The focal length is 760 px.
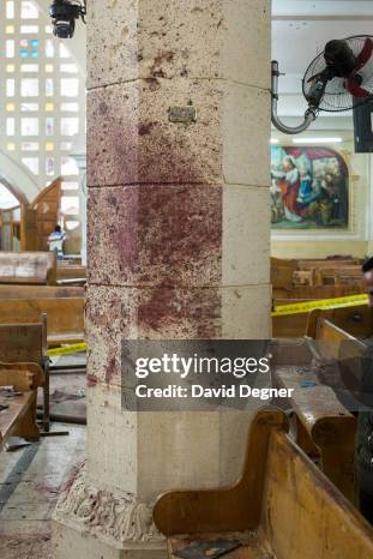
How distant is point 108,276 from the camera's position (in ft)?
11.8

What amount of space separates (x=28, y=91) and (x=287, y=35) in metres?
13.8

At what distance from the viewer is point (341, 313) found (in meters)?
6.62

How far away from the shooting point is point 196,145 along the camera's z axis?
344 centimetres

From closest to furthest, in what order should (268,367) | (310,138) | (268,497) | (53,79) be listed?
(268,497), (268,367), (310,138), (53,79)

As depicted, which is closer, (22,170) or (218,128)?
(218,128)

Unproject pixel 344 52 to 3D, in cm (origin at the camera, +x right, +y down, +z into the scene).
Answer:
(132, -190, 628)

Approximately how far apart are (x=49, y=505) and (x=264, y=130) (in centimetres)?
287

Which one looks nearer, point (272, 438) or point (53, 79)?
point (272, 438)

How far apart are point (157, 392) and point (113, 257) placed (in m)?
0.67

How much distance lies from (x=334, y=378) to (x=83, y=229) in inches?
455

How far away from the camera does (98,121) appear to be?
359 centimetres

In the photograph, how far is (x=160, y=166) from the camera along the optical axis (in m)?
3.44

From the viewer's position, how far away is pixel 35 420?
20.6 ft

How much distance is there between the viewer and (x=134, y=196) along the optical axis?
11.3 feet

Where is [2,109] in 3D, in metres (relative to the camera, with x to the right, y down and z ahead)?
(-5.87, -5.43, 23.99)

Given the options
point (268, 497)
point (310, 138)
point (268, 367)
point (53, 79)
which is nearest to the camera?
point (268, 497)

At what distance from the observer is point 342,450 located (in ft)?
13.9

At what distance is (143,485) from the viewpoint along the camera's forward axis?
352cm

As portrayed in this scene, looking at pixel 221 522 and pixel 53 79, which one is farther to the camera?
pixel 53 79

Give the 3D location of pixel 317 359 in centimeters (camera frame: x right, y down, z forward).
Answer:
(97, 59, 568)

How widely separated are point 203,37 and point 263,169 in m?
0.70

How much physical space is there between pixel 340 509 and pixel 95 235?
1.87 m
